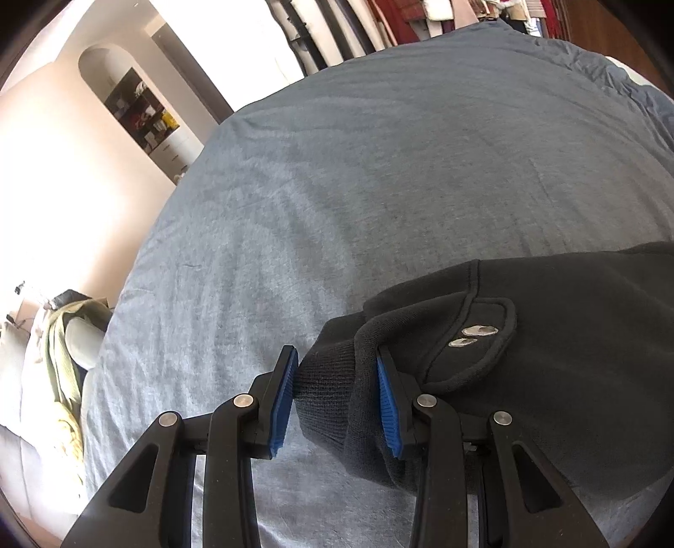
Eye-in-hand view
From the lens, the point at (508, 117) is about 25.5 centimetres away.
The image puts the point at (215, 362) at a depth of 23.9 centimetres.
The estimated depth of the point at (240, 311) from the camera is 26.0 centimetres.
Comparing the point at (148, 132) with the point at (188, 240), the nearer to the camera is the point at (188, 240).
Along the camera's viewing axis, the point at (217, 427) is 6.1 centimetres out.
The distance from the point at (188, 240) to the point at (240, 311) is 25.0 centimetres.
The camera is separated from the point at (200, 233) by 40.3 centimetres.
